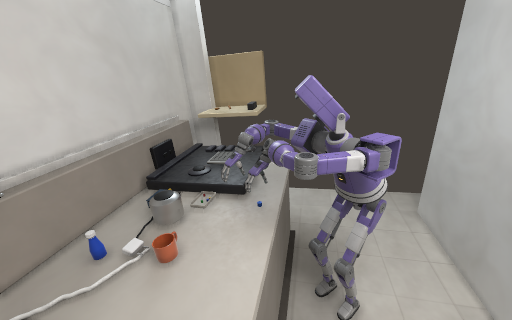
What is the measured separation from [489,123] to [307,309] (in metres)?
1.708

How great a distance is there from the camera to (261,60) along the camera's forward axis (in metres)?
2.090

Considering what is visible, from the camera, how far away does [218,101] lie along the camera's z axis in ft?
7.707

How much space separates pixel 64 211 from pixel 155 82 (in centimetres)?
118.8

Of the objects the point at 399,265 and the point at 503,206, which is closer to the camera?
the point at 503,206

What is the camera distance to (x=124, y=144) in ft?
4.626

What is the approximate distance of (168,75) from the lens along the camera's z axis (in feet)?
6.486

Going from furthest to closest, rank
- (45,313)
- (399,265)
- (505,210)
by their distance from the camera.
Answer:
(399,265) → (505,210) → (45,313)

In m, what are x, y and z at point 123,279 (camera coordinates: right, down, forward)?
(-0.509, 0.459, 0.837)

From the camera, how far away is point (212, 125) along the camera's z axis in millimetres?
2355

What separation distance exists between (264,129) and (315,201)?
168.9cm

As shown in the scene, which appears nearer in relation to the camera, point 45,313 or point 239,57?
point 45,313

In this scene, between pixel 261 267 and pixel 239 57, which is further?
pixel 239 57

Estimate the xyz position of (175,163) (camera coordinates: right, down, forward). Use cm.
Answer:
(-62.7, 2.7, 169.8)

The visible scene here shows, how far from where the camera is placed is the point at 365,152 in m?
0.872

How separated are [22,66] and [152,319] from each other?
1.213 meters

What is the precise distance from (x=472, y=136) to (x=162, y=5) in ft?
8.673

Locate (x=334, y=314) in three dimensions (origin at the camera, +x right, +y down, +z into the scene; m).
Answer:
(0.525, 1.032, 1.456)

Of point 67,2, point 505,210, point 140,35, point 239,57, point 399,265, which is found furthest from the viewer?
point 239,57

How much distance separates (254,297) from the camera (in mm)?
726

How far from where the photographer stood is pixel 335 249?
1965 mm

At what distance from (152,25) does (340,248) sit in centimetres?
249.2

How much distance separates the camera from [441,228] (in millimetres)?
1900
